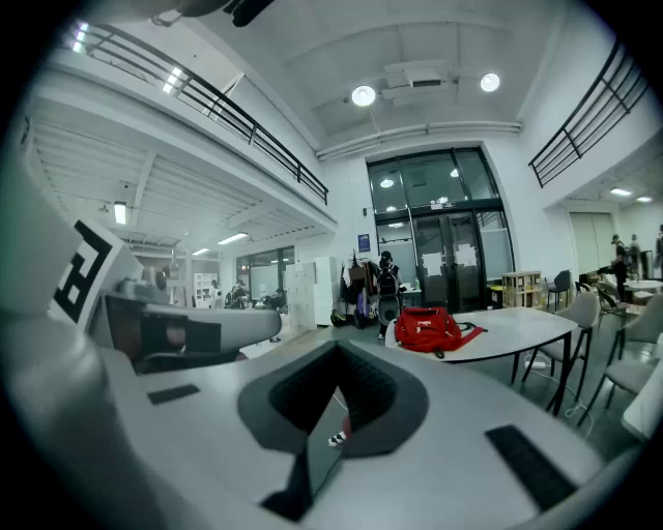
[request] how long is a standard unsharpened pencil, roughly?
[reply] about 19 cm
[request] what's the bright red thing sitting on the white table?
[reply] a red bag
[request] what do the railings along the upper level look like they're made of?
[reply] They look like they're made of dark painted metal.
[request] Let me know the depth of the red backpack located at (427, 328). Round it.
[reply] 74 centimetres.
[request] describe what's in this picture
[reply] A wide-angle view from a gripper in a tall white room with an upper level, showing a red bag on a white table, chairs, and a big dark-framed glass entrance at the back.
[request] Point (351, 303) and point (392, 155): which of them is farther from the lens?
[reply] Point (392, 155).
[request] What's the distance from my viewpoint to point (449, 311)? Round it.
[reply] 318 centimetres.
